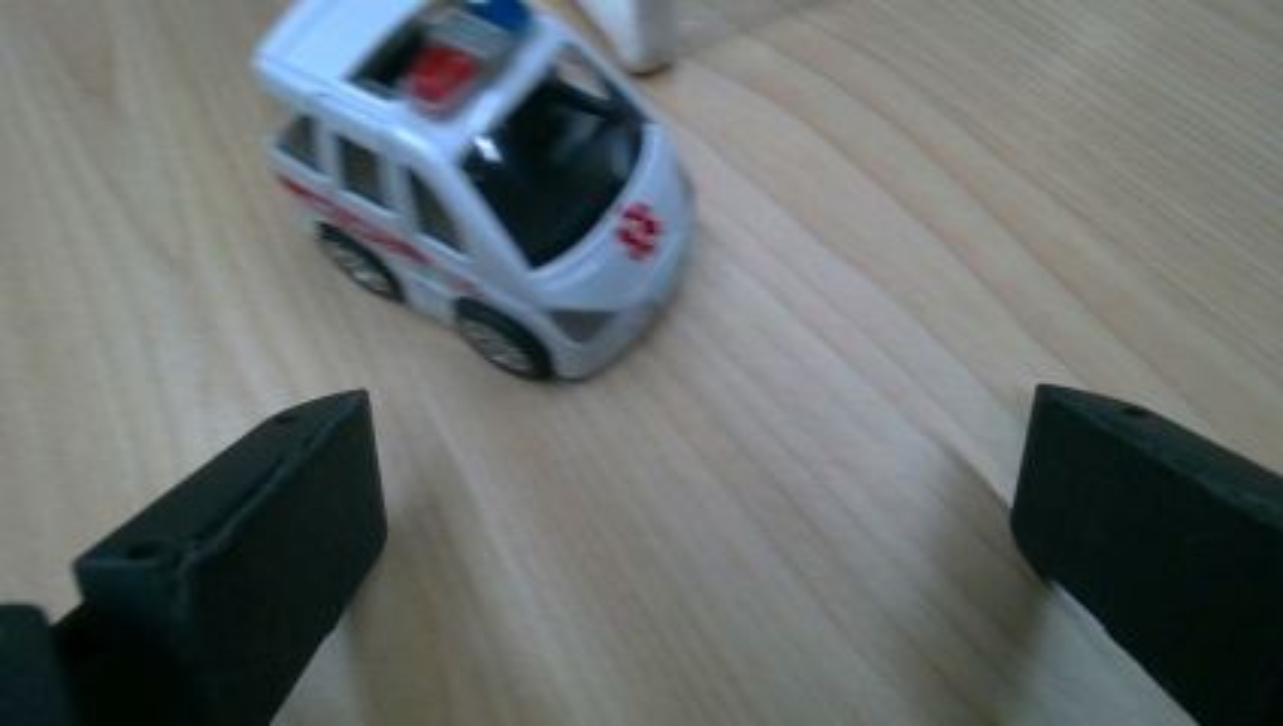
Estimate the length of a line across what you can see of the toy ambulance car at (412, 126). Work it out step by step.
Actual size ≈ 6.8 cm
Edges: (264, 39), (676, 281)
Apparent size = √((676 − 264)² + (281 − 39)²) = 478 px
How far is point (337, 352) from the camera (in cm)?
11.0
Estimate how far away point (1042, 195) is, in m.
0.12
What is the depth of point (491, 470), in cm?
10.1
